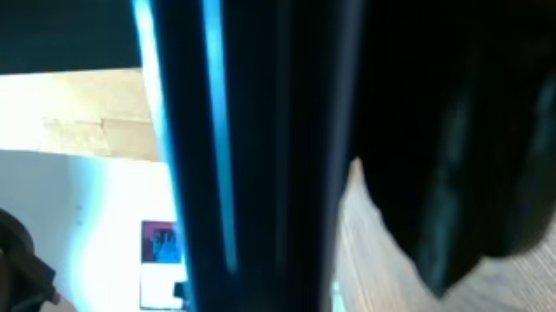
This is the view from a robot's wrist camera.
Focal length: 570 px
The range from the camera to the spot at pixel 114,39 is 0.094 meters.
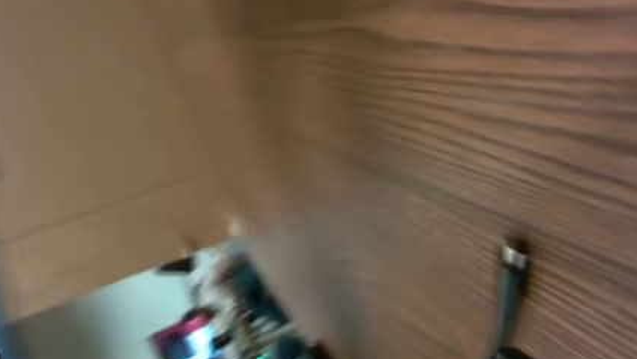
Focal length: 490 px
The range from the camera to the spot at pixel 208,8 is 0.496 meters.
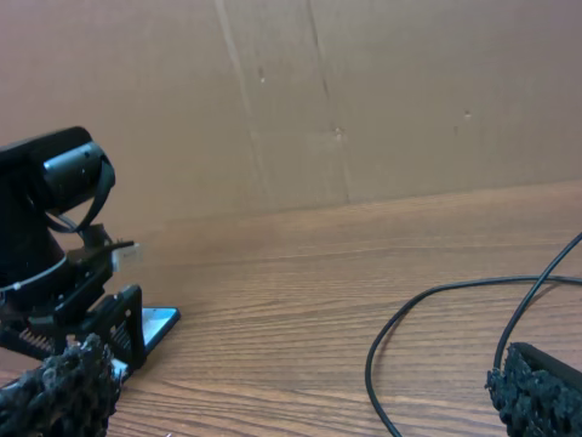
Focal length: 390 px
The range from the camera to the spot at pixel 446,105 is 0.538 meters.
